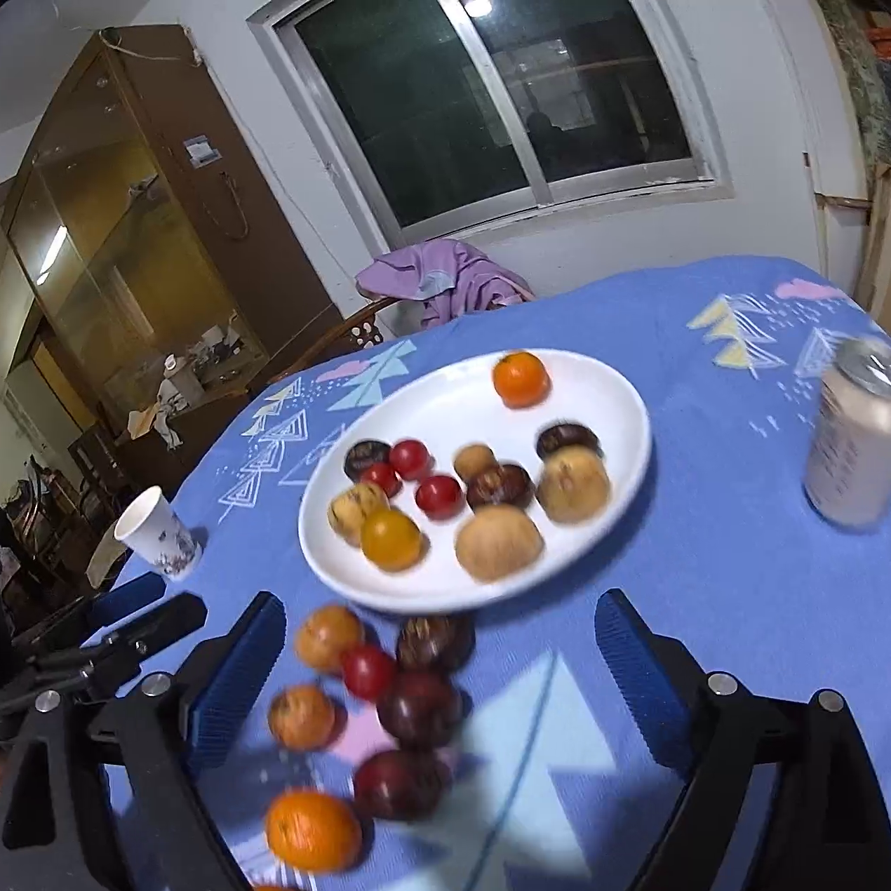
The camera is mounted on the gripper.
### Is the red tomato at (x=367, y=666) to the left or right of the orange at (x=523, y=384) in the image?
left

### does moving the red tomato at (x=367, y=666) to the orange at (x=523, y=384) mean bringing it closer to the camera or farther from the camera?
farther

### Suppose the fingers open to 0.029m. Is the orange at (x=523, y=384) too wide to slip between them?
yes

### The white plate at (x=452, y=407) is fixed in place. Closer to the camera or farther from it: which way does the red tomato at (x=367, y=666) have to go to reach it?
farther

### quick one: in the image, would the red tomato at (x=367, y=666) go down or up to get to the white plate at (x=452, y=407)?
up

